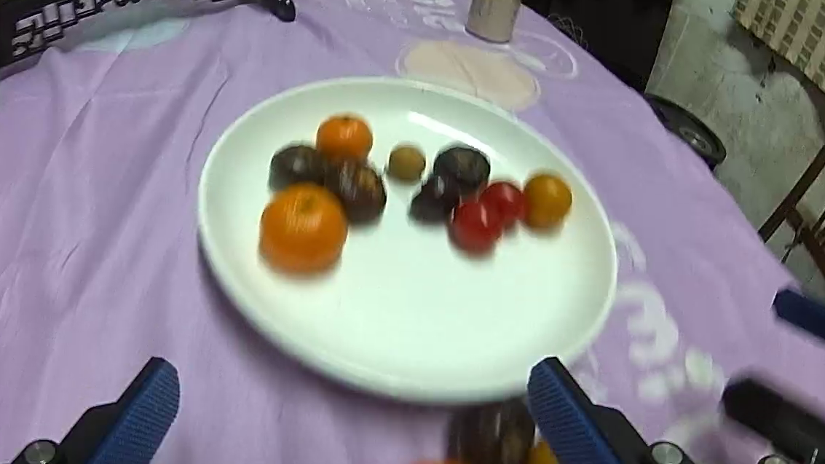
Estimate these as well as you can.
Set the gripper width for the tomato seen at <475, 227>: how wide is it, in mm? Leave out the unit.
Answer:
30
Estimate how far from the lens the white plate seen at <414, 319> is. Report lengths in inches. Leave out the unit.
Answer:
9.1
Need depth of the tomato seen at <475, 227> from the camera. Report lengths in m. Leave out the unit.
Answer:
0.251
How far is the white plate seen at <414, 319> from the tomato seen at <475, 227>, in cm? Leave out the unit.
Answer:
6.5
